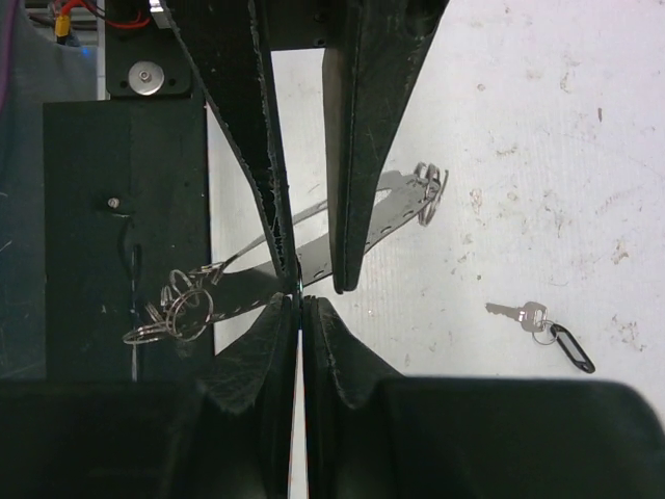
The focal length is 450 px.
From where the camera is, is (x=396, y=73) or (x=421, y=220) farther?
(x=421, y=220)

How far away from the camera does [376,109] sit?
10.2 cm

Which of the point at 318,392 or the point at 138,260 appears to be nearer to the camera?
the point at 318,392

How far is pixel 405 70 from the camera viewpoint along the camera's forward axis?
97 mm

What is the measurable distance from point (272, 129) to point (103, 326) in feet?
1.025

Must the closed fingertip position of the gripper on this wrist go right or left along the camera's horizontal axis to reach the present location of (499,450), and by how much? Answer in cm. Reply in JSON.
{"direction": "right", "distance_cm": 2.2}

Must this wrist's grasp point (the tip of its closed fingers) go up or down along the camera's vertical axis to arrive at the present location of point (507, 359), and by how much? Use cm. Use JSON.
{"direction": "down", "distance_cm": 7.4}

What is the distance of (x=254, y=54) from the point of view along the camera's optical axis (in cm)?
9.1

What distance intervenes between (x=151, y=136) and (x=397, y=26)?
324 mm

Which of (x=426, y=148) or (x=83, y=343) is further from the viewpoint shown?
(x=426, y=148)

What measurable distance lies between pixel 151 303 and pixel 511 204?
1.027 feet

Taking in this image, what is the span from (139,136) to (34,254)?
5.02 inches

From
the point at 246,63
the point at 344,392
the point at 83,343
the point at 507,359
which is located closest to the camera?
the point at 344,392

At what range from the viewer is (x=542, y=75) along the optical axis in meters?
0.408

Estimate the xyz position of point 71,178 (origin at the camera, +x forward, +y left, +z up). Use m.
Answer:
(0.356, 0.214, 0.058)

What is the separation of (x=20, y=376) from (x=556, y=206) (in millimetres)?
466

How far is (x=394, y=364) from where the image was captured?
0.374 metres

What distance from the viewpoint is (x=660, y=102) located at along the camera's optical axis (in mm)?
417

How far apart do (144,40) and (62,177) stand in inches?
5.24

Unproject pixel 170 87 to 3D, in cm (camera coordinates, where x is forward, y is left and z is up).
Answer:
(36.6, 13.4, 13.4)

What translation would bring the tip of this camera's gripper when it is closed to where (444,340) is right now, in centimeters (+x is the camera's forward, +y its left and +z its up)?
(23.0, -10.3, -5.7)

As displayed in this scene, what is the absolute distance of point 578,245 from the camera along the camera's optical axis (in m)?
0.398

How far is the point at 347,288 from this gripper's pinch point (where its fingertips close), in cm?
2.1

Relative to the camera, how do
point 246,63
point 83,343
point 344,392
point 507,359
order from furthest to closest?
point 507,359 > point 83,343 > point 246,63 > point 344,392

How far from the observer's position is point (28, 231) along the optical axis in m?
0.350

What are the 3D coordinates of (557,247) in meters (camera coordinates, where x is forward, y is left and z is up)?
(0.396, -0.193, 0.001)

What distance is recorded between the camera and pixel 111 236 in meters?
0.356
